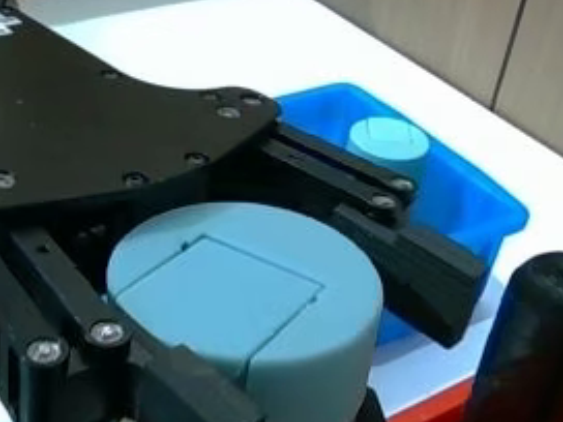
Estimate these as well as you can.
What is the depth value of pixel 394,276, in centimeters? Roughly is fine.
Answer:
It's about 17cm away.
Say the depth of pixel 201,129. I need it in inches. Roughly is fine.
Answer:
Maybe 7in.
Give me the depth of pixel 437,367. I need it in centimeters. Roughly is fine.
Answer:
The depth is 48cm.
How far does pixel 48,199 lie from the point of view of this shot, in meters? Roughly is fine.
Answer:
Roughly 0.15m from the viewpoint.
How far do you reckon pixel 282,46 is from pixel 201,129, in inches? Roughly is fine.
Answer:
Approximately 24in.
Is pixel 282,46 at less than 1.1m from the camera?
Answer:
yes
